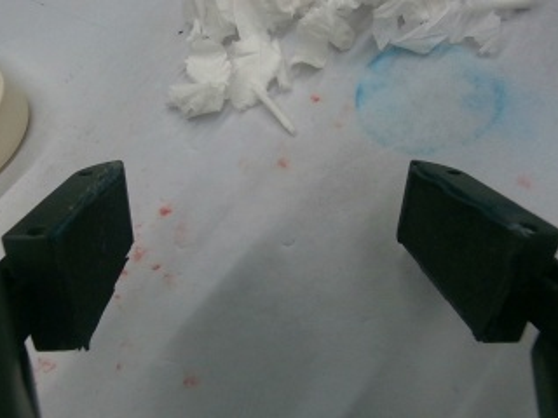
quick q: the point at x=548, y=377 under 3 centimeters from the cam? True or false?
false
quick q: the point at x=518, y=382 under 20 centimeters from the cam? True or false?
true
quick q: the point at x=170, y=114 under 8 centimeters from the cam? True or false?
false
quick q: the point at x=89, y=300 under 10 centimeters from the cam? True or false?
true
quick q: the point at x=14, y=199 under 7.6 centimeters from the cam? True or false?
false
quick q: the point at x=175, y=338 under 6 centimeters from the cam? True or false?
false
